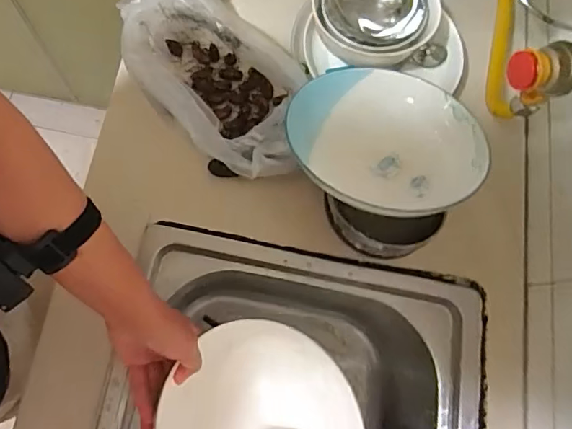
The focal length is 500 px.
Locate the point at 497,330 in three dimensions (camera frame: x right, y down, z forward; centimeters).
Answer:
(23.6, 12.8, 62.5)

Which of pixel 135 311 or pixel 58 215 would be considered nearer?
pixel 58 215

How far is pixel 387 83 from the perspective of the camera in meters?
0.58

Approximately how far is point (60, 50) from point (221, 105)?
0.55 metres

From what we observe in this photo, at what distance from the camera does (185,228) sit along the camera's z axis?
592 mm

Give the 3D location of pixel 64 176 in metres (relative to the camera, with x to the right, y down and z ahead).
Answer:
(-0.186, -0.032, 0.394)

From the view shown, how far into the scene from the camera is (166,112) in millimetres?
566

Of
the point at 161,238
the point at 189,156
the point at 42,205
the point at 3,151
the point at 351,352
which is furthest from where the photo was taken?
the point at 351,352

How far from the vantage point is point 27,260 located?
1.302ft

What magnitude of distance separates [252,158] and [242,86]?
0.13 metres

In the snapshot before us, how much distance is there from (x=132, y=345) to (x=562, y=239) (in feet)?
1.54

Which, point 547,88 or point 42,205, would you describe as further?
point 547,88

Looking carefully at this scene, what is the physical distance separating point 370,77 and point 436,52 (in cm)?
12.7

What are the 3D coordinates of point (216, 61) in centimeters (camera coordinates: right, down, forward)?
(-9.4, -20.3, 63.2)

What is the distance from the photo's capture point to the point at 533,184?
2.106 feet

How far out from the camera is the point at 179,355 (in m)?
0.48

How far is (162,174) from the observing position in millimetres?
676

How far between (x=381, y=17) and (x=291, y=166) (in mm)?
220

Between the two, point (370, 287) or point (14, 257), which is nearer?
point (14, 257)

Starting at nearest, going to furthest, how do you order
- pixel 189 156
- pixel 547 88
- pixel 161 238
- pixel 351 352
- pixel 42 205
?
pixel 42 205
pixel 547 88
pixel 161 238
pixel 189 156
pixel 351 352

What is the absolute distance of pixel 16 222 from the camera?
1.253 feet

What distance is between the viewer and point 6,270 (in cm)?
39.5
